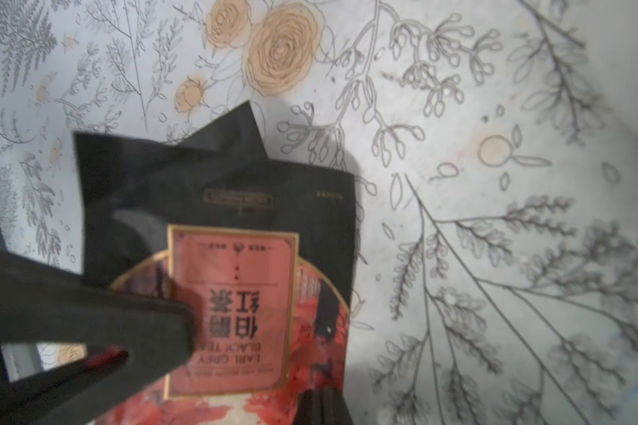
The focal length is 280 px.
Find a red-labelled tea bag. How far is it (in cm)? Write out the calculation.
Pixel: (237, 277)
Opposite edges: (86, 283), (353, 268)
Size in pixels = √((353 - 86)² + (283 - 268)²) = 267 px
True size ≈ 7.9 cm
Depth = focal length × true size / size in pixels = 280 × 7.9 / 267 = 8.3 cm
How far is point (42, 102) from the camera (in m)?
0.211
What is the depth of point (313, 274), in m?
0.091
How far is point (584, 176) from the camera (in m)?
0.075
